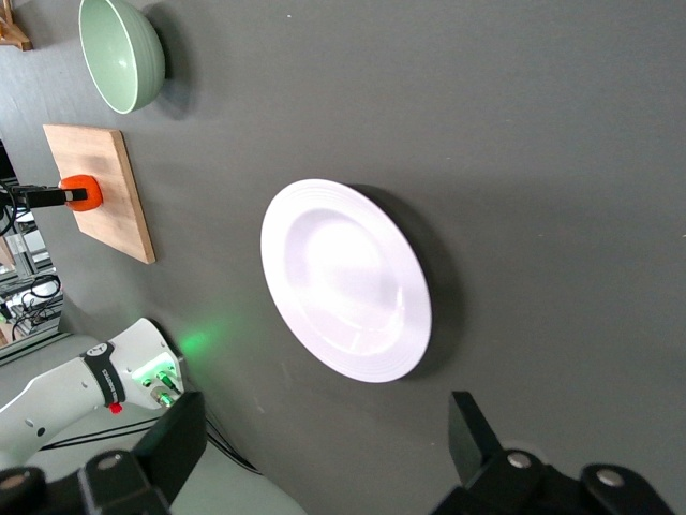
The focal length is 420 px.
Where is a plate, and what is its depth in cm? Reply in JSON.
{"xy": [345, 280], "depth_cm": 44.0}
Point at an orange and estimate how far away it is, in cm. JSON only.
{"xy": [95, 193], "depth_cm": 78.3}
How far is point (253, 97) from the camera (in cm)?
44.4
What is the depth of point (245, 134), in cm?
47.5
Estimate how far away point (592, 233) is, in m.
0.280
